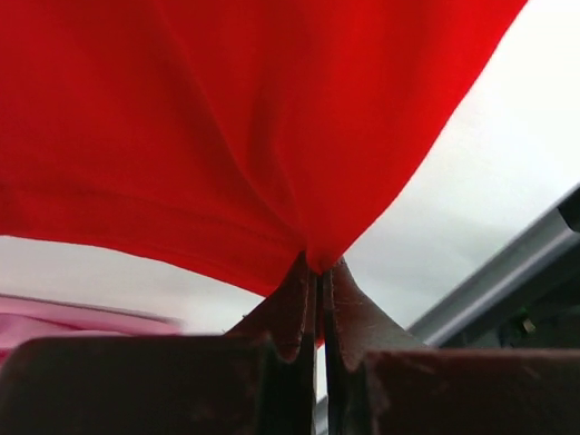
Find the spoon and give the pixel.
spoon not found
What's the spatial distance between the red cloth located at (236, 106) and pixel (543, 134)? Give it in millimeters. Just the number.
99
